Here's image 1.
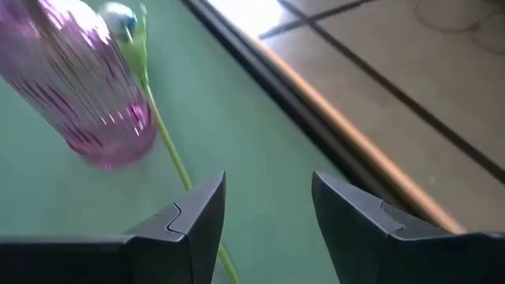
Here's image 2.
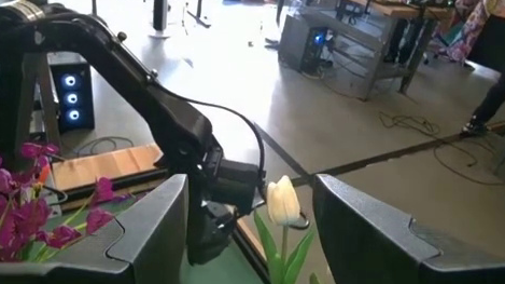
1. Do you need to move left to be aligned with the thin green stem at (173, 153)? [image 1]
Yes.
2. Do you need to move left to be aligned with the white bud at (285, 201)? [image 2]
No.
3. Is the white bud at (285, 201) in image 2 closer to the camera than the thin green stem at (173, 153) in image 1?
No.
